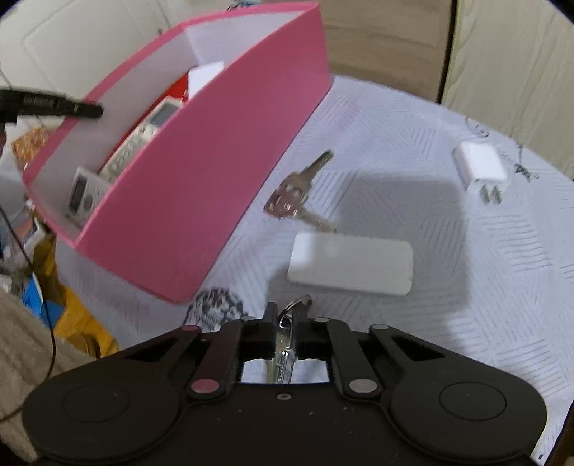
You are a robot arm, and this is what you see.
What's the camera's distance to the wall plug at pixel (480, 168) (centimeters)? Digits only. 16.5
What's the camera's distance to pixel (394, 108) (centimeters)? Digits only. 23.7
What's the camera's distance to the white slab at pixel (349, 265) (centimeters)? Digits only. 18.0
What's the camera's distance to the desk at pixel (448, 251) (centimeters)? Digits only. 16.9
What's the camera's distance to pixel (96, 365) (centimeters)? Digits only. 5.6
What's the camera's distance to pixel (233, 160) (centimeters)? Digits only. 17.3
